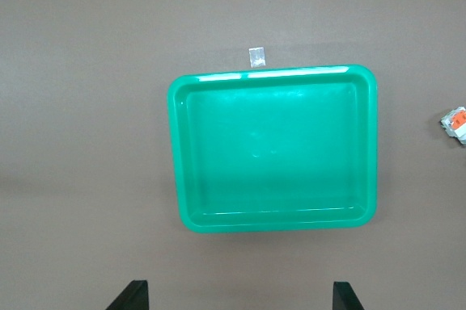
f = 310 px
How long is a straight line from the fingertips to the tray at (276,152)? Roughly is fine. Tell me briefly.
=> approx 15 inches
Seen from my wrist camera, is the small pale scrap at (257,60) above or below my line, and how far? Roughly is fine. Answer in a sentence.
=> It's 8 inches up.
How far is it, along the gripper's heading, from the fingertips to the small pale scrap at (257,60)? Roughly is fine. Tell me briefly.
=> Roughly 14 inches ahead of the tips.
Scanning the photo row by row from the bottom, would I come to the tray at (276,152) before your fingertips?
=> No.
